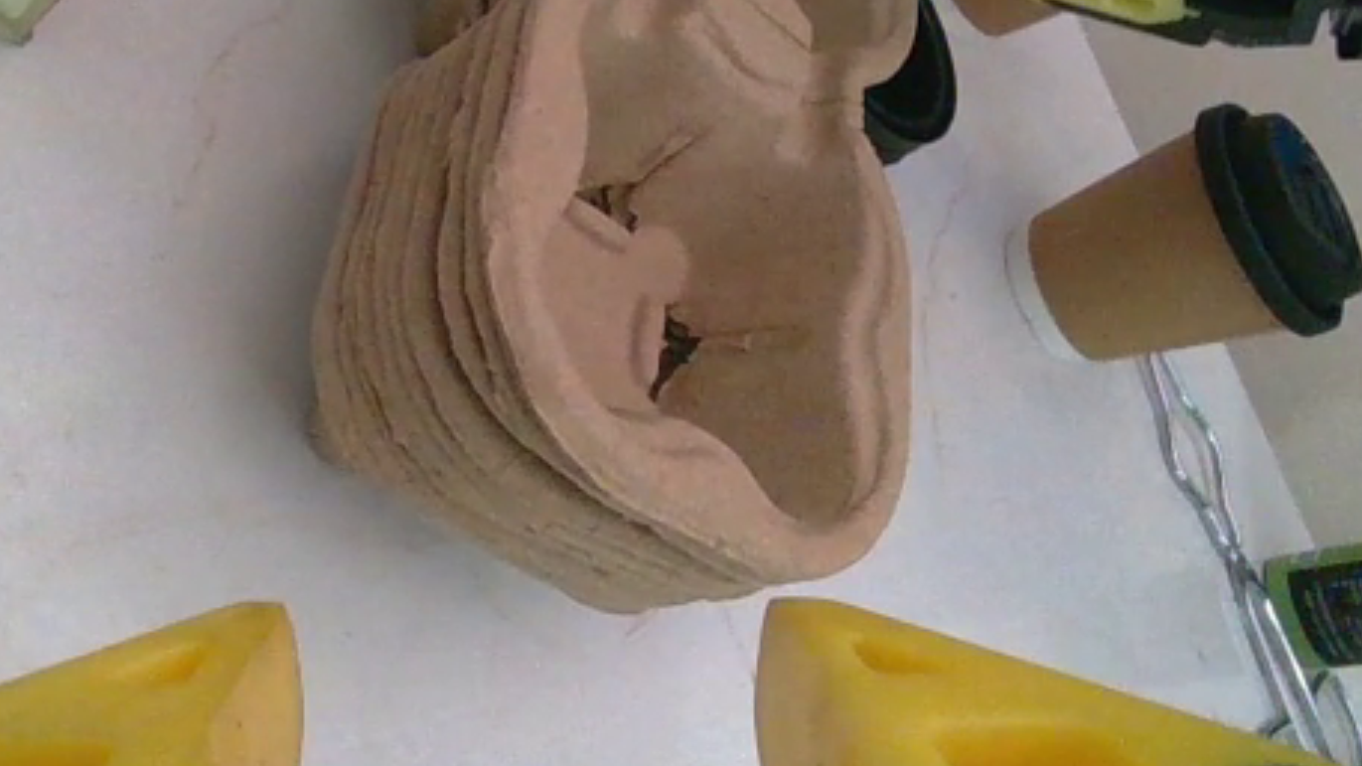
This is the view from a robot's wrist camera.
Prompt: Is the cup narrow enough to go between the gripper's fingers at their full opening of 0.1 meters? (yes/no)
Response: yes

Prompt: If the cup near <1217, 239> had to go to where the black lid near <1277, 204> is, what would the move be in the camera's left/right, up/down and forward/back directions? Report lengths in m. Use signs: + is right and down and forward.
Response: 0.015, -0.012, -0.009

